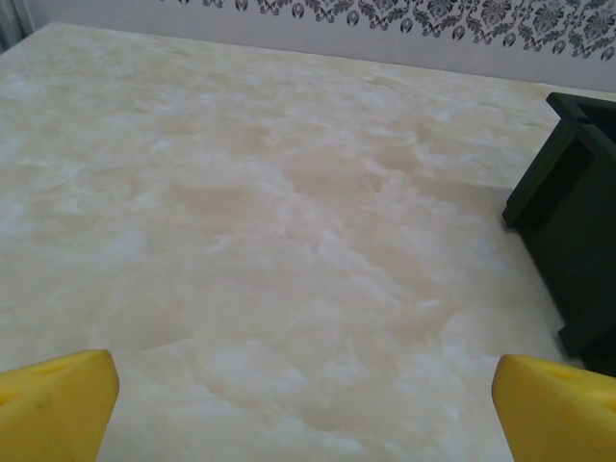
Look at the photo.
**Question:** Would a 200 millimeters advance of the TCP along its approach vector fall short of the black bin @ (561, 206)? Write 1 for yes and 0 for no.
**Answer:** 0

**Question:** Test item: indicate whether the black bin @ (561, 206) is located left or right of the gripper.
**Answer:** right

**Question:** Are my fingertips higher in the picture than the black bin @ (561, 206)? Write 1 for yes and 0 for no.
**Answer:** 0

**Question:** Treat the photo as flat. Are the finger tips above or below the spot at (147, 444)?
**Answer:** above

